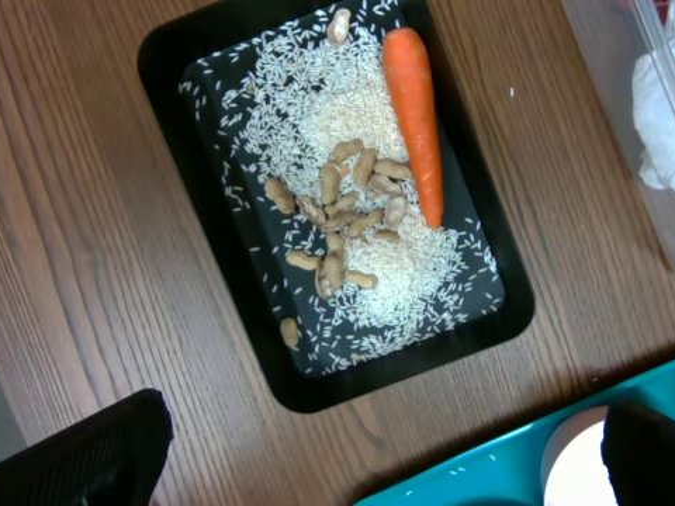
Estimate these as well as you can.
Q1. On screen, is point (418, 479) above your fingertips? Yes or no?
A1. No.

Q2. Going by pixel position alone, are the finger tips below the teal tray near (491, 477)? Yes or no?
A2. No.

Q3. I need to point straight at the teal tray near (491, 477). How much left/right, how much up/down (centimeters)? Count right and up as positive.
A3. (+7.9, -23.4)

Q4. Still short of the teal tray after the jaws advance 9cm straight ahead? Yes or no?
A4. Yes.

